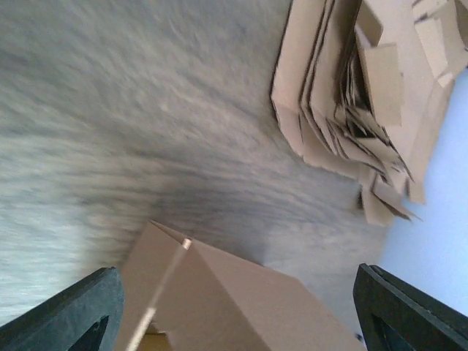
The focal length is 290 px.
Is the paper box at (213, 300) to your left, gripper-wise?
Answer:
yes
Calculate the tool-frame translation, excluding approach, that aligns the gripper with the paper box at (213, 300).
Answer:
left by 1.3 cm, down by 5.7 cm
